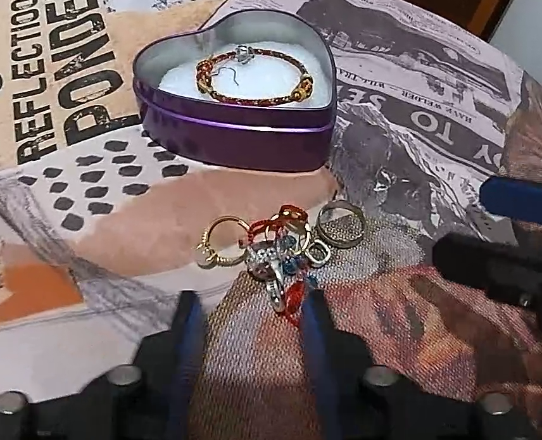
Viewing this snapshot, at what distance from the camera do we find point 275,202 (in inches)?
6.65

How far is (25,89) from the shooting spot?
19.5 cm

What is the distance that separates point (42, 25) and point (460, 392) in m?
0.329

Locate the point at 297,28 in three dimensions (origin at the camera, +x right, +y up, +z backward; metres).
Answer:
(0.016, 0.106, -0.198)

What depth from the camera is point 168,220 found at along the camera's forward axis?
0.519ft

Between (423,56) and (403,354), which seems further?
(423,56)

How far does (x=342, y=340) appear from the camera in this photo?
98mm

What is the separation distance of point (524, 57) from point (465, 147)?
1115 mm

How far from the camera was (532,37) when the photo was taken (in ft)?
2.913

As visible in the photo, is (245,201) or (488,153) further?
(488,153)

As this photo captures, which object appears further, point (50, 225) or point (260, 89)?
point (260, 89)

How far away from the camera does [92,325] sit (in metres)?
0.114

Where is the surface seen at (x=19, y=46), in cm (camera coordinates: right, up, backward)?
(-17.3, 11.9, -20.8)

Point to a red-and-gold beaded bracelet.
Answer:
[254,79]

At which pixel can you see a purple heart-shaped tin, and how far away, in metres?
[247, 142], 0.164 metres

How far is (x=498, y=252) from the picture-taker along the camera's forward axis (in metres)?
0.110

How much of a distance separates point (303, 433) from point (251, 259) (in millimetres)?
71

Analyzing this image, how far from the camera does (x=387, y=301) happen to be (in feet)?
0.484

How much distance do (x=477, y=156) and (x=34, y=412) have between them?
22.1 centimetres
